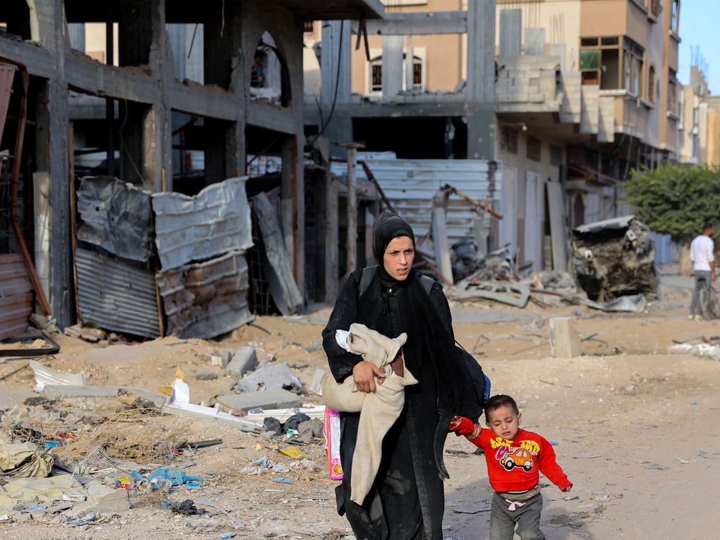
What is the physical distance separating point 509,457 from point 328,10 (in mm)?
14727

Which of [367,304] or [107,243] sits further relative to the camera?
[107,243]

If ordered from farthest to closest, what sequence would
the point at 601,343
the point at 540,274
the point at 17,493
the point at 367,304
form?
the point at 540,274, the point at 601,343, the point at 17,493, the point at 367,304

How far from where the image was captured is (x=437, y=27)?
24204 mm

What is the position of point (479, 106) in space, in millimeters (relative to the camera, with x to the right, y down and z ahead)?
(3163, -4325, 25277)

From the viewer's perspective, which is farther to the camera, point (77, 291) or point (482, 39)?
point (482, 39)

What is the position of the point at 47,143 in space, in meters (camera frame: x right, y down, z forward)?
(-3.58, -1.45, 11.06)

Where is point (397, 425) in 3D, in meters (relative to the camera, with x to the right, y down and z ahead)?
(0.15, 0.60, 3.73)

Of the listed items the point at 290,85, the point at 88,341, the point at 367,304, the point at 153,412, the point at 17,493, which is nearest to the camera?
the point at 367,304

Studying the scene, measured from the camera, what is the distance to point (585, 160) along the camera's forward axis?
115ft

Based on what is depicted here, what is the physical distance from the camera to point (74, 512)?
5310 mm

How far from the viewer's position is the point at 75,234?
1160cm

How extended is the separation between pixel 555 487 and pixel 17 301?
6.89 meters

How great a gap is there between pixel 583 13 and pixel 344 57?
9.14 metres

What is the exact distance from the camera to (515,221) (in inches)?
1093

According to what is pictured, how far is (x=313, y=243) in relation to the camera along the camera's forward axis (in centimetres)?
1979

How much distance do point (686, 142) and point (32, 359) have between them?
42467 millimetres

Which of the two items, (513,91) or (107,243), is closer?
(107,243)

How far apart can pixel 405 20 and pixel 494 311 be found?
8.88m

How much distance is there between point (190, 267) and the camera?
13403 millimetres

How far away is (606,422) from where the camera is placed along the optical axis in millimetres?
8704

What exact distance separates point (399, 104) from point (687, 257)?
46.5 feet

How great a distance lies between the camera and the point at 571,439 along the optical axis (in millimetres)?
8002
